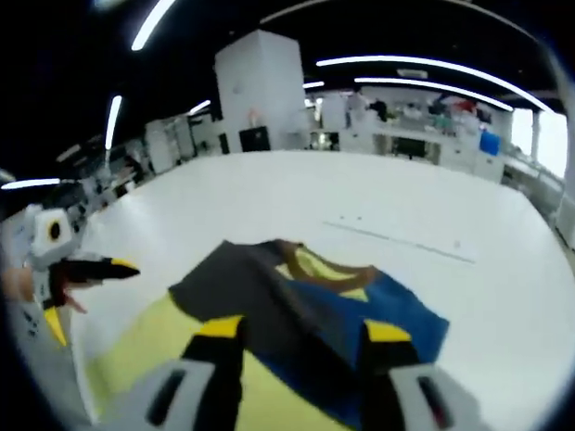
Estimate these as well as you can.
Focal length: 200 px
### From this vantage point, how far off is the spot at (186,128) (mm)? Number only.
5081

### What's the camera's distance to the spot at (240,117) (mm)? Number only.
2627

### Figure out whether the spot at (427,144) or the spot at (383,245) is nearer the camera.
spot at (383,245)

